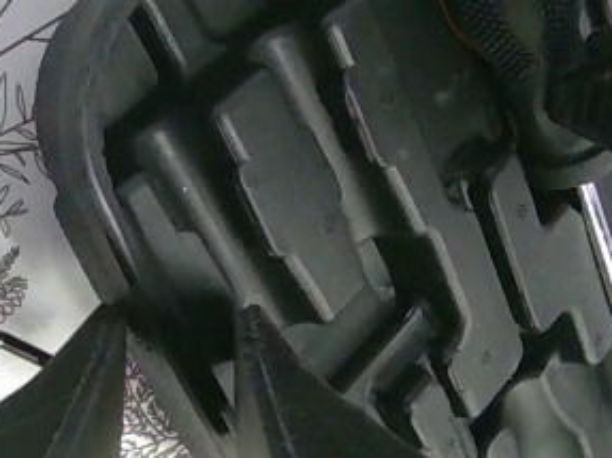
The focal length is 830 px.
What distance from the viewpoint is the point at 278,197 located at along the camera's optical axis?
0.494 feet

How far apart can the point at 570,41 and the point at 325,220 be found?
0.07 metres

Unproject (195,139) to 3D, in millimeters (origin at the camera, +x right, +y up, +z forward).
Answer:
(-19, 15, 139)

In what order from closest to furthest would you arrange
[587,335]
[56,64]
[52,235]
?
[56,64] → [52,235] → [587,335]

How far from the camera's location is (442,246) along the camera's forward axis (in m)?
0.18

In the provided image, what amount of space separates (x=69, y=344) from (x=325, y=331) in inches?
2.70

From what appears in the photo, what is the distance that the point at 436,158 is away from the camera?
187 millimetres

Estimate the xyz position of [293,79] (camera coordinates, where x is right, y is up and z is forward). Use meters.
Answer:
(-0.003, 0.028, 0.154)

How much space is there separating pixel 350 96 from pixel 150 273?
5.5 centimetres

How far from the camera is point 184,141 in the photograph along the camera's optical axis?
13.8 centimetres

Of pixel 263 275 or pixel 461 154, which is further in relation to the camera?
pixel 461 154

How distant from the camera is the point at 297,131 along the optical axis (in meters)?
0.15

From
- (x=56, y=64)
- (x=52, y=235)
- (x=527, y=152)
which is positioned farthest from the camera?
(x=527, y=152)

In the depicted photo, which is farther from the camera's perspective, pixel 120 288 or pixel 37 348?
pixel 37 348

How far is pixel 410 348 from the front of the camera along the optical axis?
0.19 meters

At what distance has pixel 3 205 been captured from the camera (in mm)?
141

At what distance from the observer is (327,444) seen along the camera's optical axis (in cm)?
8.6

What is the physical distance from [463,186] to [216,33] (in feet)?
0.22

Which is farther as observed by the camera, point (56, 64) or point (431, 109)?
point (431, 109)

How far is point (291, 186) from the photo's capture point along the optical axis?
6.00 inches

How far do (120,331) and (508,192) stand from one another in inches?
4.14

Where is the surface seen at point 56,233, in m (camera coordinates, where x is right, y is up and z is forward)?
(-0.046, -0.001, 0.149)

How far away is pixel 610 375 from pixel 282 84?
148 millimetres
